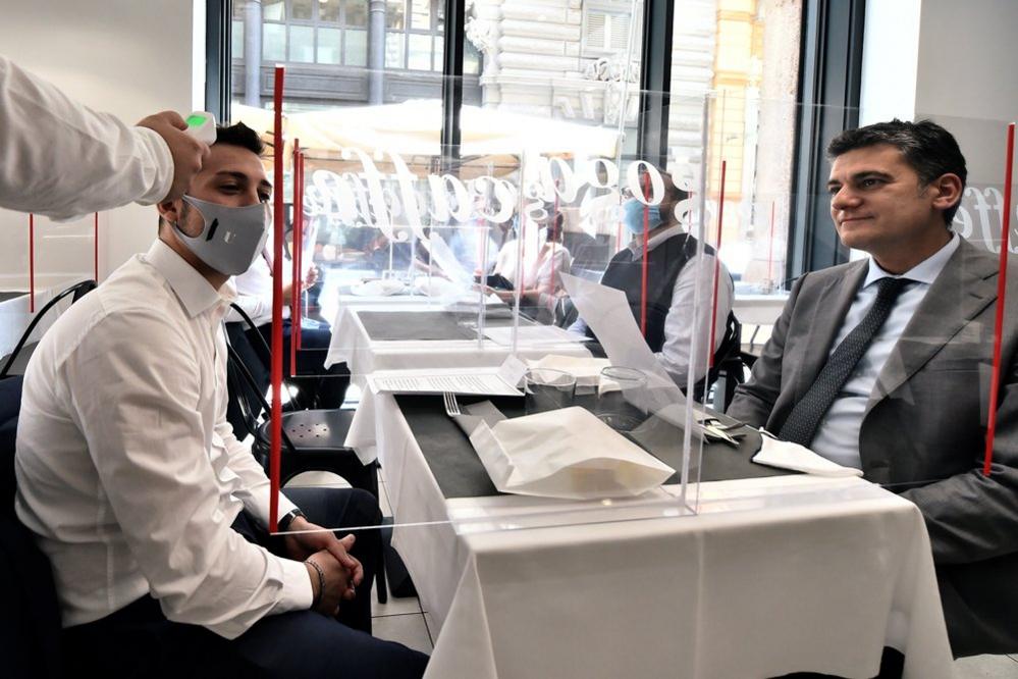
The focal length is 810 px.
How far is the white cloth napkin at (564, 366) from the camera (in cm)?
152.1
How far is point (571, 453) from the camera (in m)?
1.15
